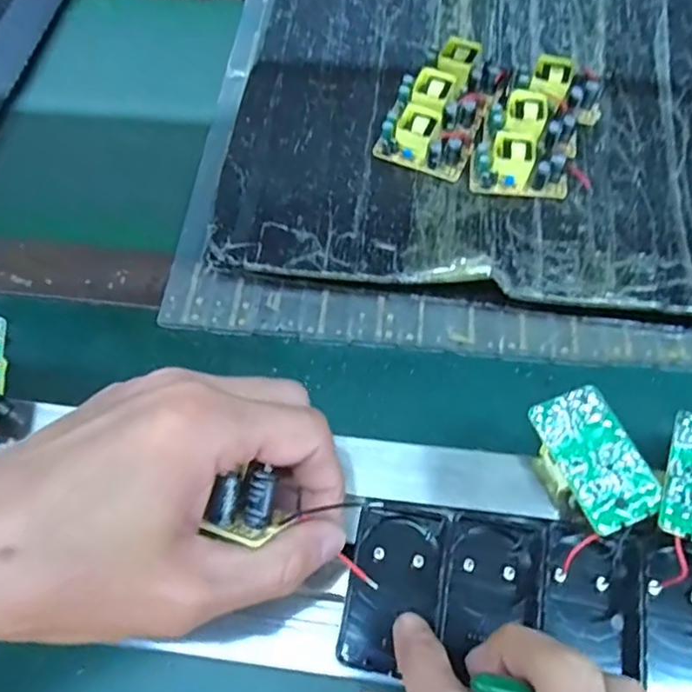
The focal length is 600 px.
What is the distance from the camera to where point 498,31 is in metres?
0.482

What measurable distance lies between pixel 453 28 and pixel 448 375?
29.0cm

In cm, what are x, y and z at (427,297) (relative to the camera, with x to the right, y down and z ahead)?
(5.5, -3.3, 41.1)

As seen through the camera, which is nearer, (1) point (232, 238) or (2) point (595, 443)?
(2) point (595, 443)

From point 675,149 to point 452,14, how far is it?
20.9 cm

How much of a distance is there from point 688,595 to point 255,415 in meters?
0.227

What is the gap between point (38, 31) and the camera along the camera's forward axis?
567 millimetres

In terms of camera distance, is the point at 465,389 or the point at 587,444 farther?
the point at 465,389

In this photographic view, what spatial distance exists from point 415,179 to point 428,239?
0.053 m

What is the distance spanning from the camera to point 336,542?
8.84 inches

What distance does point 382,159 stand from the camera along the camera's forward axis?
428mm

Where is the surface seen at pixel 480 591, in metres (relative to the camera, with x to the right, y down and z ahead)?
(0.064, 0.117, 0.286)

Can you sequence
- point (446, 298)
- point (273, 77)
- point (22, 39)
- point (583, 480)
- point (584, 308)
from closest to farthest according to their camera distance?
point (583, 480)
point (584, 308)
point (446, 298)
point (273, 77)
point (22, 39)

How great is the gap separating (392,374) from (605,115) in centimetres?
24.7

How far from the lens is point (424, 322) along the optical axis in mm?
406

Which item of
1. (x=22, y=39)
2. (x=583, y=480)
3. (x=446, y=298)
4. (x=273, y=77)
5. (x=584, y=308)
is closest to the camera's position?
(x=583, y=480)

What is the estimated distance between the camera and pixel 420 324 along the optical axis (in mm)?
405

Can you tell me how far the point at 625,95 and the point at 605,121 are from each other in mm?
32

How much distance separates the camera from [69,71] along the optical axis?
56.0 centimetres

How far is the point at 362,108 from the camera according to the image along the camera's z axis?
0.451 m

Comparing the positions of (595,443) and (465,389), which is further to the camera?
(465,389)

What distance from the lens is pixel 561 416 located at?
28.8 centimetres

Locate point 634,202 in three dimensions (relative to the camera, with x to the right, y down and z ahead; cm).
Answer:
(19.1, -9.5, 40.0)
